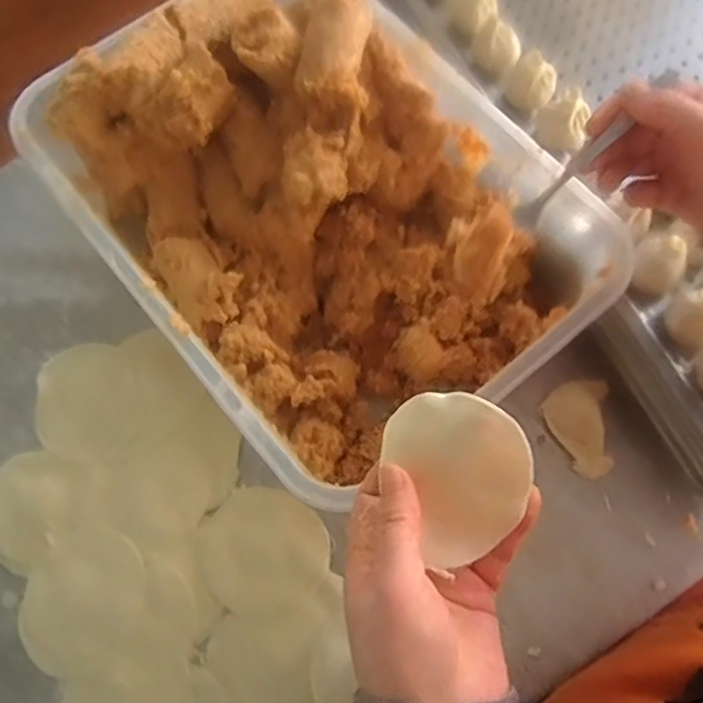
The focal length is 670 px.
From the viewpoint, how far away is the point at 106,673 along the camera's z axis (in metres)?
0.46

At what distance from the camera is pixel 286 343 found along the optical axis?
0.51 metres

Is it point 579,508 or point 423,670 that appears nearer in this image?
point 423,670

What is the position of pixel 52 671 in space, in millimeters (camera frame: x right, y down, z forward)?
(-206, 222, 469)

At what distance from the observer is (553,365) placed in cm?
55.3

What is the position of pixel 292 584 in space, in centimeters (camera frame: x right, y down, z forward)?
(-4.1, 16.4, 47.2)

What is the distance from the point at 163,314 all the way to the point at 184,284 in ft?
0.18

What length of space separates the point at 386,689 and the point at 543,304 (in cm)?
34.5

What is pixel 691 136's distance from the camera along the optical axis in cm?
36.6

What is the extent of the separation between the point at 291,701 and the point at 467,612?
19.7cm

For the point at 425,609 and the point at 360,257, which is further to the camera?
the point at 360,257

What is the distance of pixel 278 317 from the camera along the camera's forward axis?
50.8 centimetres

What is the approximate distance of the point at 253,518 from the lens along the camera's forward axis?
497mm

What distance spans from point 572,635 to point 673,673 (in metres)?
0.08

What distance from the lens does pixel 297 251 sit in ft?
1.66

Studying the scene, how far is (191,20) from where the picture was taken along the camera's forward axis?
0.47 meters

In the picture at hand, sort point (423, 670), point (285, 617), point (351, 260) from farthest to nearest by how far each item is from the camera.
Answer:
point (351, 260)
point (285, 617)
point (423, 670)

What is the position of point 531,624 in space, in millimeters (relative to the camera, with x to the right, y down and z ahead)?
(127, 192, 471)

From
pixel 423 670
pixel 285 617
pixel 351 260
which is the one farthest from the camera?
pixel 351 260

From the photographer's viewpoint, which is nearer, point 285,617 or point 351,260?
point 285,617

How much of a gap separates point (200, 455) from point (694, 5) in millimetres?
577

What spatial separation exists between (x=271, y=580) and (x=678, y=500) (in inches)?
11.89

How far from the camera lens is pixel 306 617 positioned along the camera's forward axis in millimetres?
465
